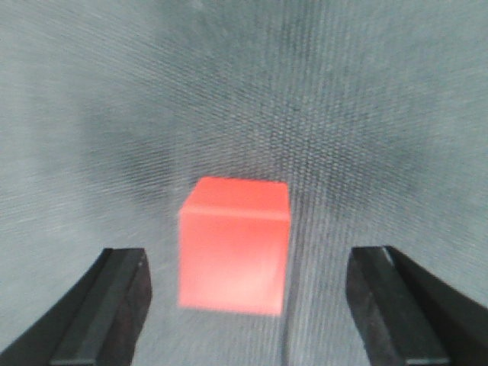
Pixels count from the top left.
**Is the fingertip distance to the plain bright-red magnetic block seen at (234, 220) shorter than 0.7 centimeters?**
nope

